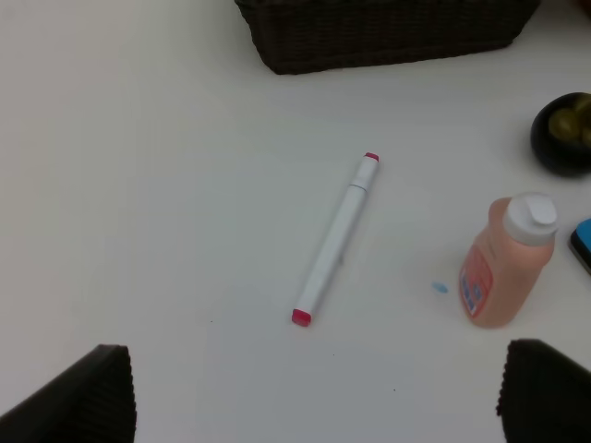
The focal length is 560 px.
If a line-scan sensor read this frame column by column starting from the right edge, which would it capture first, the marker at pixel (343, 223) or the bottle at pixel (510, 253)?
the bottle

Someone behind the camera has a finger on the bottle at pixel (510, 253). Should I tell them to slide it left or right to reach the marker at pixel (343, 223)?
left

